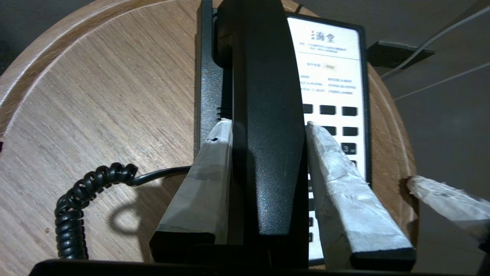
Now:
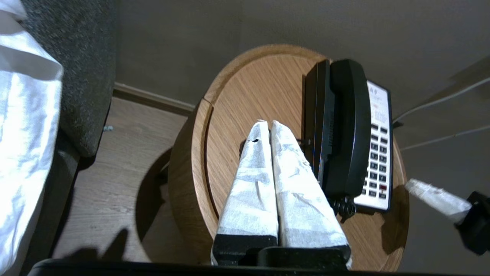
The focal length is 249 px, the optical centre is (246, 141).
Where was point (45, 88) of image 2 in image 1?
out of view
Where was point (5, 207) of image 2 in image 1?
out of view
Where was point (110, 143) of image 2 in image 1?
hidden
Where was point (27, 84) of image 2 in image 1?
out of view
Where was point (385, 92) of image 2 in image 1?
[355, 32]
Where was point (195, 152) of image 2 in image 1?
out of view
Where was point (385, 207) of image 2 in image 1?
hidden
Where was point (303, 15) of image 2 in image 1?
out of view
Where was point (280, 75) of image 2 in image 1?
[150, 43]
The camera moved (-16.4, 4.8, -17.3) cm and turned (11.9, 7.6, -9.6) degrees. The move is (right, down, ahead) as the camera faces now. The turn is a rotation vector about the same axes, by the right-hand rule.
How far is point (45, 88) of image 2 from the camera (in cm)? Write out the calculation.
Match in image 1: out of view, so can't triangulate
Estimated depth: about 20.7 cm
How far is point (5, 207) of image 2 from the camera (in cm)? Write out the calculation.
Match in image 1: out of view, so can't triangulate
Estimated depth: about 22.1 cm
